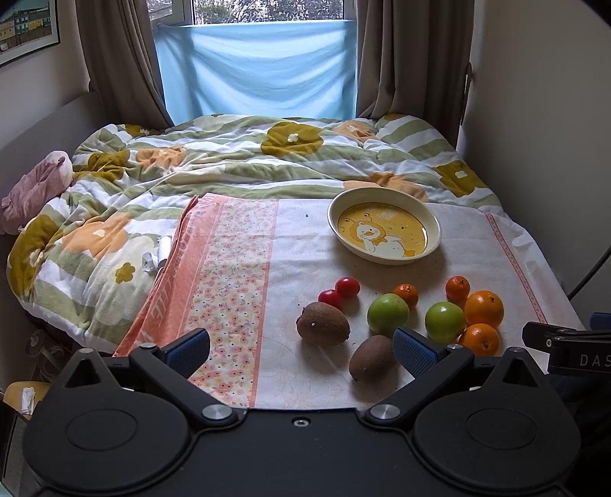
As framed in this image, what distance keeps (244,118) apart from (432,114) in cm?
99.5

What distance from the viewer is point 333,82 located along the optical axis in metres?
1.369

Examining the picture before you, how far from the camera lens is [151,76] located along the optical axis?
1150 mm

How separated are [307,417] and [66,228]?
1.039 metres

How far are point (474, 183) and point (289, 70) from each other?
3.757 ft

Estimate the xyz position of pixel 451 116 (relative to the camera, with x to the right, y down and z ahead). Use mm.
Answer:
(824, -818, 1250)

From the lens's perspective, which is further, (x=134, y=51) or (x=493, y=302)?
(x=134, y=51)

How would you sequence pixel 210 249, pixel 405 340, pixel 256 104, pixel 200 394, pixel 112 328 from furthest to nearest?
pixel 256 104
pixel 112 328
pixel 210 249
pixel 405 340
pixel 200 394

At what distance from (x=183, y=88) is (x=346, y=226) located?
152.4cm

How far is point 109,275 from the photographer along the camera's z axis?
650 millimetres

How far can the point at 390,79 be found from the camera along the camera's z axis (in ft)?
3.573

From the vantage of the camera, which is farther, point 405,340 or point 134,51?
point 134,51

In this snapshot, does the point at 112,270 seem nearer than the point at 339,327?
No

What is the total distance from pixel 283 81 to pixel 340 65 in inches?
13.14

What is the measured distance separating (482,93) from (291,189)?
112.5 centimetres

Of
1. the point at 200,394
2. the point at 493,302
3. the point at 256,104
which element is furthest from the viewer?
the point at 256,104

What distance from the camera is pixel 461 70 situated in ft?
3.443

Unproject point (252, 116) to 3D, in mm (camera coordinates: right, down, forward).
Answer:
(-226, -686, 1176)

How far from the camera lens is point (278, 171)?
94.7 cm

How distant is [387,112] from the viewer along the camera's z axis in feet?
4.070

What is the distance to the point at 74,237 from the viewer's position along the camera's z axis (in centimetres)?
68.2

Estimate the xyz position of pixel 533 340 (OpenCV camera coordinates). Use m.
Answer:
(0.163, 0.053, 0.145)

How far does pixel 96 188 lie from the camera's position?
0.842m
